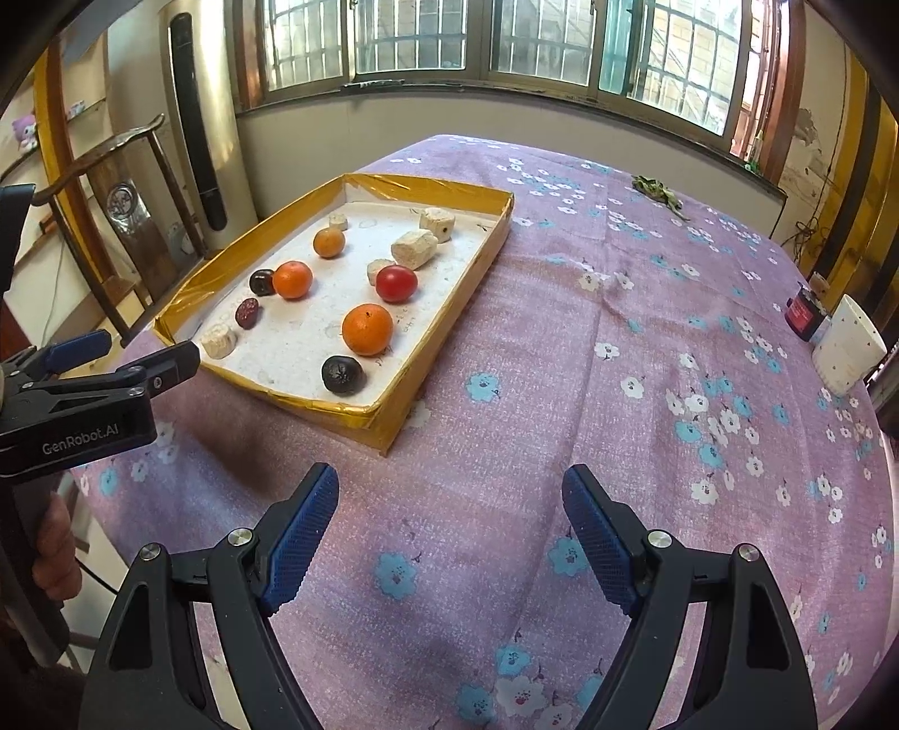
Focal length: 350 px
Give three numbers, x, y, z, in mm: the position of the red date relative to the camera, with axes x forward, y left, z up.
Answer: 246, 162, 50
